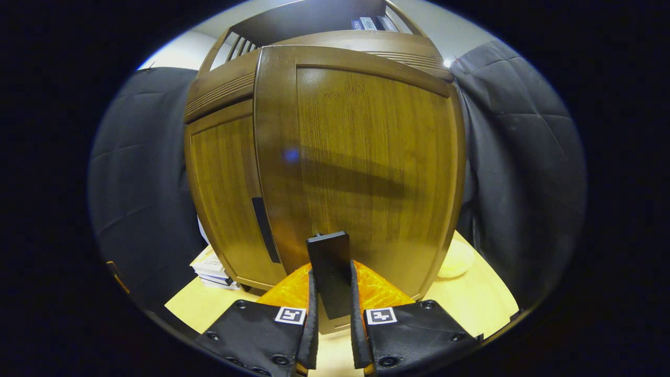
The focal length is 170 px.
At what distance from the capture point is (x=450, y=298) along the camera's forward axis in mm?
328

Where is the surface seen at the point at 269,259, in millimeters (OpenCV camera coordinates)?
(-148, 169, 326)

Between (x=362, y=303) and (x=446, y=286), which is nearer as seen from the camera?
(x=362, y=303)

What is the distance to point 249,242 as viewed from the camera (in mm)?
317

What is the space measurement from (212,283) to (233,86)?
2.339ft

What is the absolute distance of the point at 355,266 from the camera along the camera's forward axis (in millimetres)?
123

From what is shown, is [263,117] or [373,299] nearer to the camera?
[373,299]

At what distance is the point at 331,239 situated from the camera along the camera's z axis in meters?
0.113

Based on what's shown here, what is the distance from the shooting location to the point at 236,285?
44.0cm

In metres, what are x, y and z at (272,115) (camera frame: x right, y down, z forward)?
(-0.049, -0.067, 0.110)

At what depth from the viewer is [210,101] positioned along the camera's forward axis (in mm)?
225

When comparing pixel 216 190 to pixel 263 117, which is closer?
pixel 263 117

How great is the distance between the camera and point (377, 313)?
0.198 ft

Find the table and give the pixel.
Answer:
(487, 303)

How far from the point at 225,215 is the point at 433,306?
0.381 m

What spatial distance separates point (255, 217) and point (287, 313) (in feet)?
0.869

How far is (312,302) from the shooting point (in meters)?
0.076

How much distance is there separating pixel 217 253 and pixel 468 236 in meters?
1.297
